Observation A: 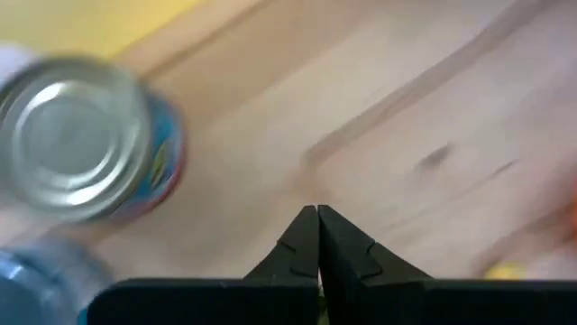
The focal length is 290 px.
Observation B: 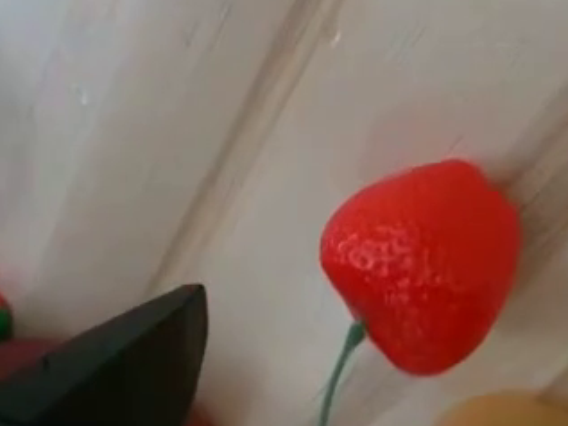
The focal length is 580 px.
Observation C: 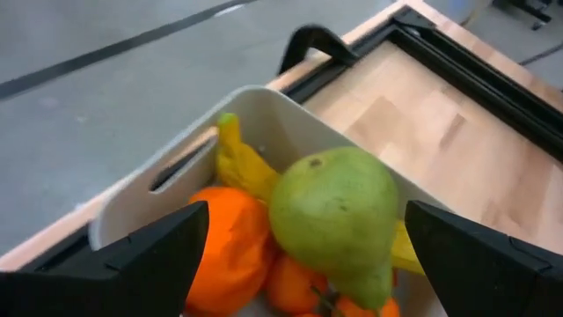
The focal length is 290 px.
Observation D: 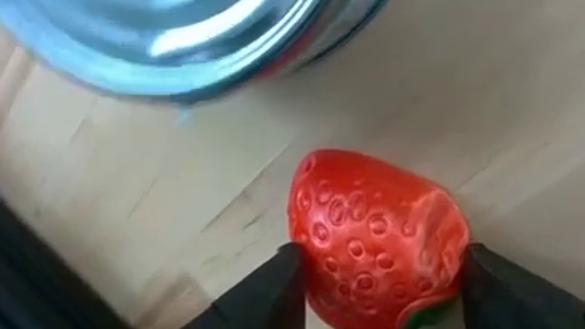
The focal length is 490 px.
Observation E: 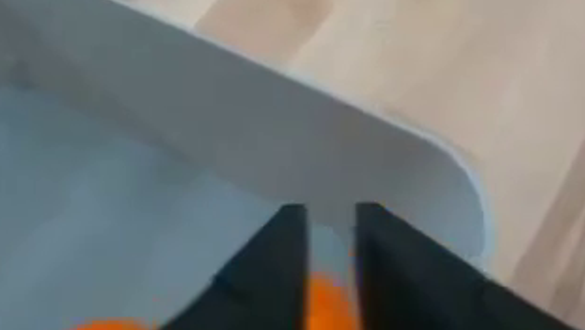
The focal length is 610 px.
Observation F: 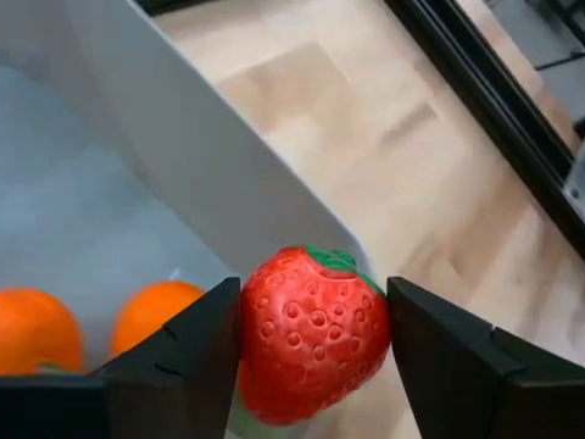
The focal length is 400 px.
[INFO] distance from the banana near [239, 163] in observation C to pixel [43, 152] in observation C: 1.252 meters
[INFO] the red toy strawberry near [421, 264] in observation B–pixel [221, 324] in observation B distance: 0.079 meters
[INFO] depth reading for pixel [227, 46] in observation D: 0.079 meters
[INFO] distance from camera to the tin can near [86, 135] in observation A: 0.134 meters
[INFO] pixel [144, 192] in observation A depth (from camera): 0.145 meters
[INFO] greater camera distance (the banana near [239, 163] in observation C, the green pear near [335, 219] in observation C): the banana
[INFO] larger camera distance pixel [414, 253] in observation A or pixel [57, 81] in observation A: pixel [414, 253] in observation A
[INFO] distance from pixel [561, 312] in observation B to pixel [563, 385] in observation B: 0.022 meters
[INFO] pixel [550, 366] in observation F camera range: 0.061 meters
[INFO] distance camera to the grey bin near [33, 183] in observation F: 0.169 meters
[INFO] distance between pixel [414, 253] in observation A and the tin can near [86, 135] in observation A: 0.184 meters
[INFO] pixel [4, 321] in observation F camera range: 0.117 meters
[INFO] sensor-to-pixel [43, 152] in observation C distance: 1.074 meters
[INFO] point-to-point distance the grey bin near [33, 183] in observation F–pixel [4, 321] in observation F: 0.075 meters
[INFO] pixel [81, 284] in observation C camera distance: 0.047 meters
